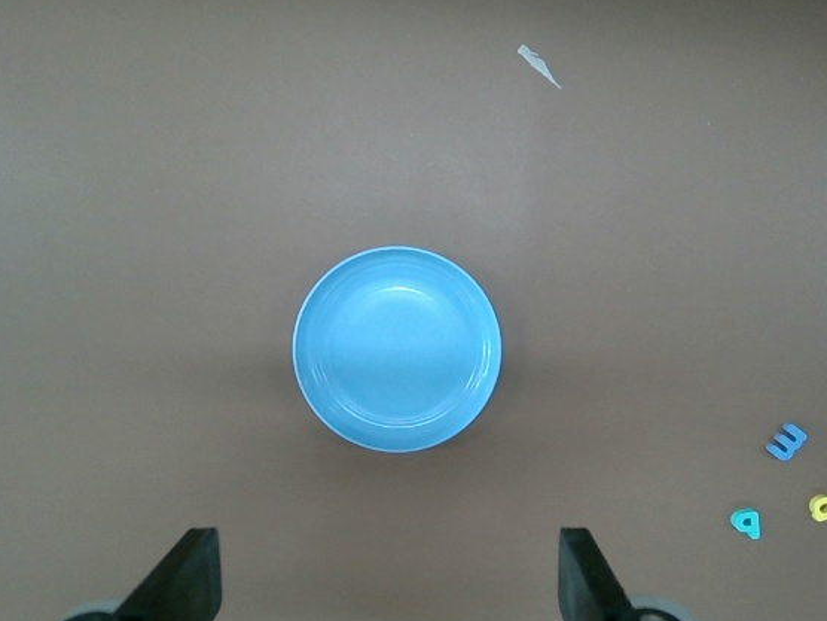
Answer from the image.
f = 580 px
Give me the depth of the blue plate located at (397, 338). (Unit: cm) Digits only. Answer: 56.0
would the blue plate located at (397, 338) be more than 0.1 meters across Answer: yep
